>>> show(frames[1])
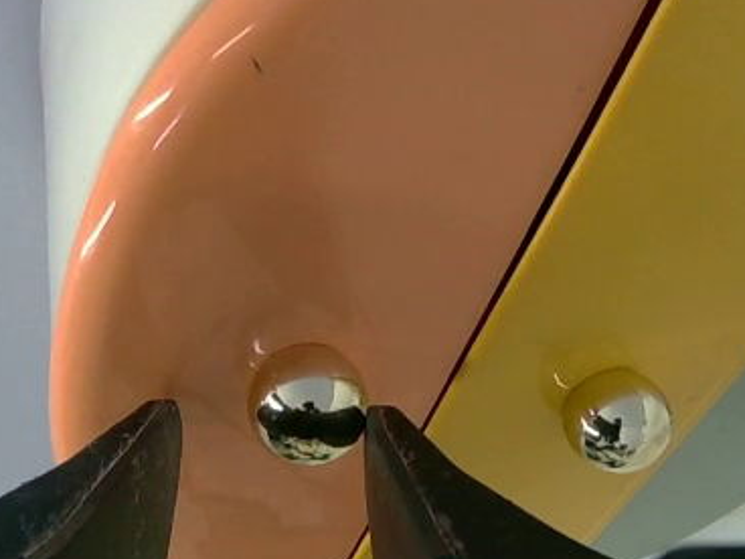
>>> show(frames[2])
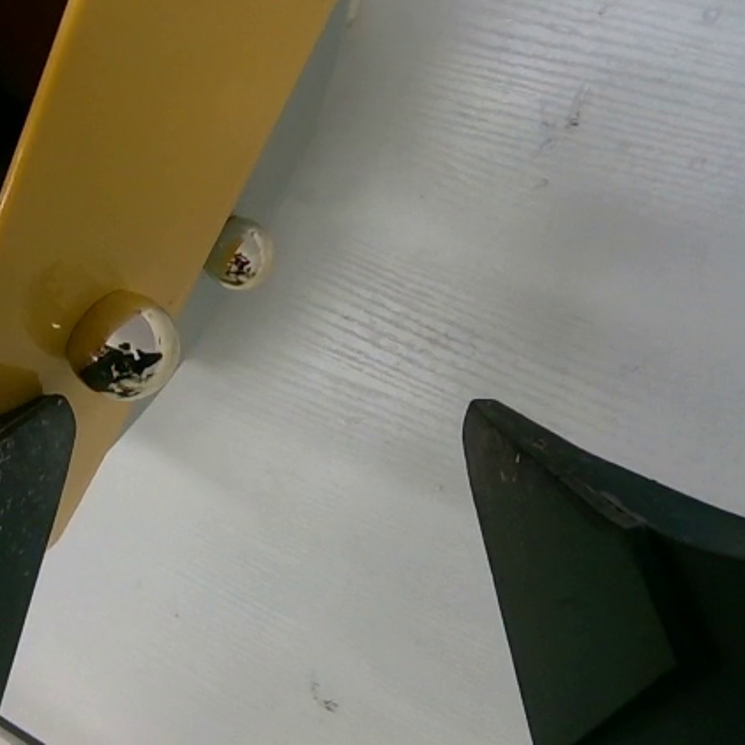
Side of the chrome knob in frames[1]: right.
